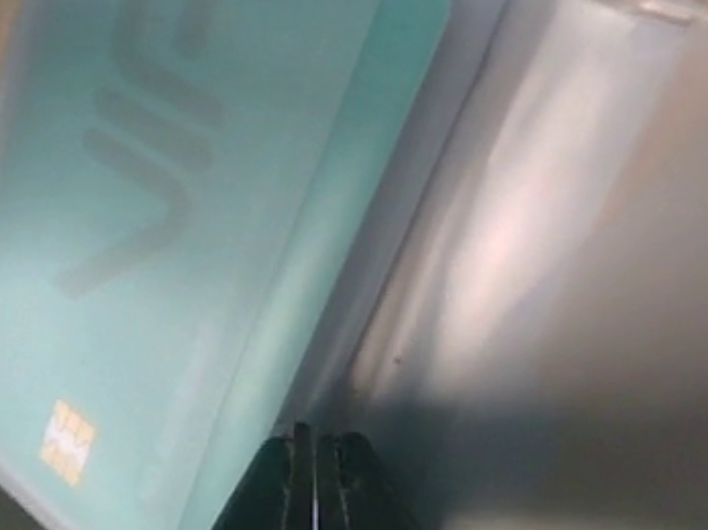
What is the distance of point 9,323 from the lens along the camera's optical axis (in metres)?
0.116

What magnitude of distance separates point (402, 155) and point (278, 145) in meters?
0.015

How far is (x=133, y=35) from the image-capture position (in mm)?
98

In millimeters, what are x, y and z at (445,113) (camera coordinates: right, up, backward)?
(9, 16, -83)

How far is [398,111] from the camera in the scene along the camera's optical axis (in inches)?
3.28

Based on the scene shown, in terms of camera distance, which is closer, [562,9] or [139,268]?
[562,9]

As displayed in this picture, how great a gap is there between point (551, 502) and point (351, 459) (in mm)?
21

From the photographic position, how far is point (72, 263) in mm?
108

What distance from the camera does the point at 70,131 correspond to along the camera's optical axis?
105 millimetres

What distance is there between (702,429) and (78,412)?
7.9 cm

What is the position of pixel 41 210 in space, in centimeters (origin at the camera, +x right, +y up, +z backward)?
(-4.4, 0.8, -11.0)

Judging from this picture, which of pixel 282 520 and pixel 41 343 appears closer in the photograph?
pixel 282 520

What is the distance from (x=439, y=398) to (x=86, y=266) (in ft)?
0.167

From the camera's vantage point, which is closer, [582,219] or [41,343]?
[582,219]

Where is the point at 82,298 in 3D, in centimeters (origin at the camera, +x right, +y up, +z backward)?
(-3.7, -0.5, -10.8)

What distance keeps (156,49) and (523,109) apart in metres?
0.046

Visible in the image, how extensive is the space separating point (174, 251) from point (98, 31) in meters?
0.031

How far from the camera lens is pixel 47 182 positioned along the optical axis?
0.356 ft

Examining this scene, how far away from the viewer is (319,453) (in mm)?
91

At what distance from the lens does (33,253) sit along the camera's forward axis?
112 mm

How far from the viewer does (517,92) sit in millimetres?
80
